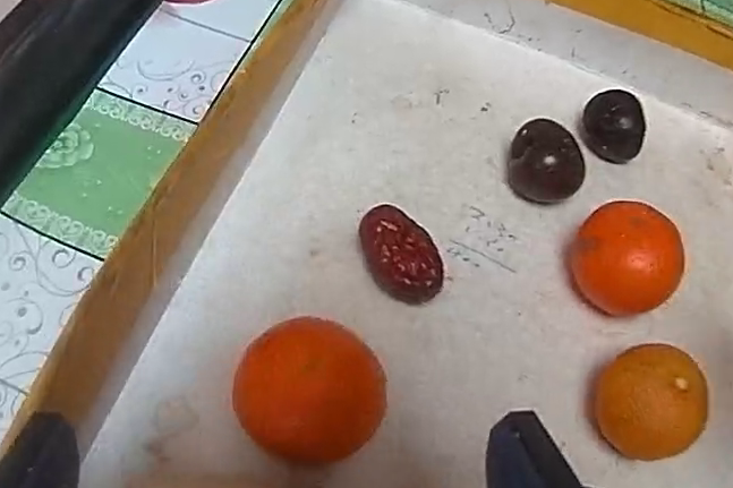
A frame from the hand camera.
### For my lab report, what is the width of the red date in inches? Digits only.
0.8

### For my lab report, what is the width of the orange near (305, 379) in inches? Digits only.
1.4

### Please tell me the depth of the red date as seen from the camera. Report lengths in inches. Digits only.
7.3

